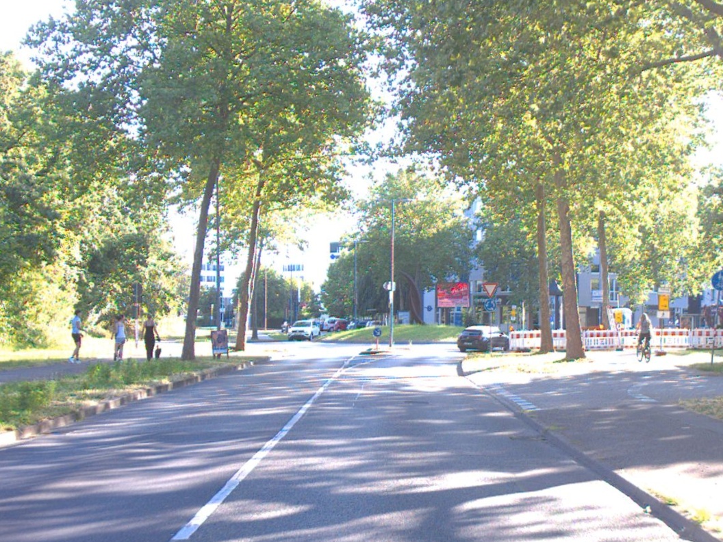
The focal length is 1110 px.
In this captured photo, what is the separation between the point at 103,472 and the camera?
11.1 meters

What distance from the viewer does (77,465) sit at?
38.3 ft

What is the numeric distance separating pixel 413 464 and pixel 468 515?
3238mm

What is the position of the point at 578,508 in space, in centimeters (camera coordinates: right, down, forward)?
(181, 189, 907)

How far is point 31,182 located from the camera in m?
56.5

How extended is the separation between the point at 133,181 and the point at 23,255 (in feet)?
57.2

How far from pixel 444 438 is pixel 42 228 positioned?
50.1 metres

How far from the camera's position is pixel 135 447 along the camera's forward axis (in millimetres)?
13435

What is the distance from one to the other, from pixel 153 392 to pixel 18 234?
32.9 metres

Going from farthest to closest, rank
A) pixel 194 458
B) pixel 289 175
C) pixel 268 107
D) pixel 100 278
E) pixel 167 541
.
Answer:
pixel 100 278 > pixel 289 175 > pixel 268 107 > pixel 194 458 > pixel 167 541

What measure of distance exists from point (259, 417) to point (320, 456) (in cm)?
521

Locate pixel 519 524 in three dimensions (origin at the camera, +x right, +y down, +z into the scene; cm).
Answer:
(122, 185, 836)

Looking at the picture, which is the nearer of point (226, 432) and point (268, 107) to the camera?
point (226, 432)

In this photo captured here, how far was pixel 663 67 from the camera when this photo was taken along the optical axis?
23210 millimetres

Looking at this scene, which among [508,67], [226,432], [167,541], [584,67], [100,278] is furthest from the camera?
[100,278]

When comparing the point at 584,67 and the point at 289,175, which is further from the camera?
the point at 289,175

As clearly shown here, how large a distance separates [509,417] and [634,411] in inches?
84.0

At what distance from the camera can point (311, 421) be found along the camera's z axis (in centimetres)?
1693

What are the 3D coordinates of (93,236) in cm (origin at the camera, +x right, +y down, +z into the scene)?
(-1817, -219, 7619)

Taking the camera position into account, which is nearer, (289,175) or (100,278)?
(289,175)

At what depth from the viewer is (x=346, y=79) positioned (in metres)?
36.7

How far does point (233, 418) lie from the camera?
17.6 meters

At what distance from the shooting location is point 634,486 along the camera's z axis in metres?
10.6
